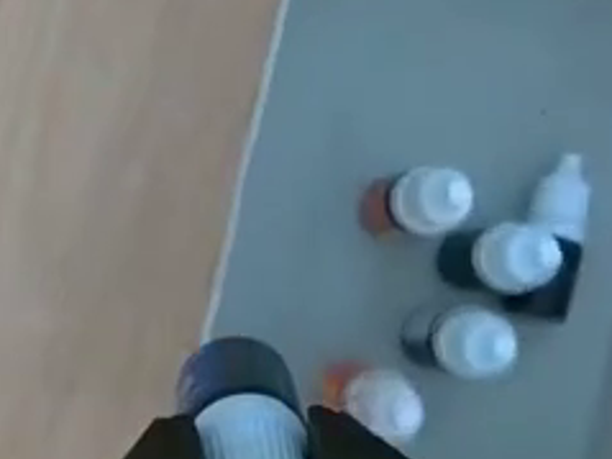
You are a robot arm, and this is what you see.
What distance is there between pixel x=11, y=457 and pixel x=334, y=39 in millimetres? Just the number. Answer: 157
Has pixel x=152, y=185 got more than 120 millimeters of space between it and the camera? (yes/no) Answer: yes
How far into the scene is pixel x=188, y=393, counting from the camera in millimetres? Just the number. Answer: 118
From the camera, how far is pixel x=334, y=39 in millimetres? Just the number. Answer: 257
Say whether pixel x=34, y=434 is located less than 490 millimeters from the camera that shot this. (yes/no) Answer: yes
